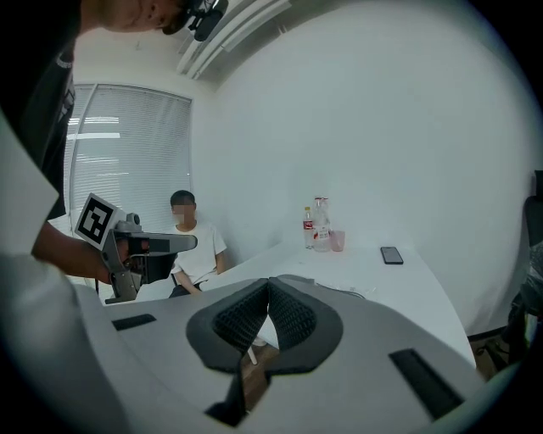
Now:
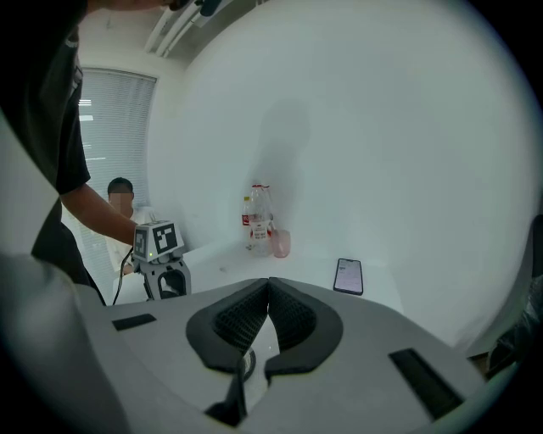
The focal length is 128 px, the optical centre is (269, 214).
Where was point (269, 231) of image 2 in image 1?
[329, 232]
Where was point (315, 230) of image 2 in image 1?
[363, 228]
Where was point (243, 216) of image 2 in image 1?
[305, 222]
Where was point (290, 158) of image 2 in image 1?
[343, 178]
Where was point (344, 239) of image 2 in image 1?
[383, 233]
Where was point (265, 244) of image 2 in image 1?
[325, 242]
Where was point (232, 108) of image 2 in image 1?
[287, 134]
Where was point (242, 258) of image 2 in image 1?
[309, 254]
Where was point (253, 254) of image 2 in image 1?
[315, 251]
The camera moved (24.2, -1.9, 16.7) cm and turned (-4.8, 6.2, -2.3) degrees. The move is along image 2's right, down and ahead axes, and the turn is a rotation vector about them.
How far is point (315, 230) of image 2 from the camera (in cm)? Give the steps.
Match in image 1: (363, 228)
Lens distortion: too large to triangulate
Estimated depth: about 45.2 cm
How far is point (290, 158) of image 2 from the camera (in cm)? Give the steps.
Match in image 1: (343, 178)
Lens distortion: too large to triangulate
Estimated depth: about 44.2 cm
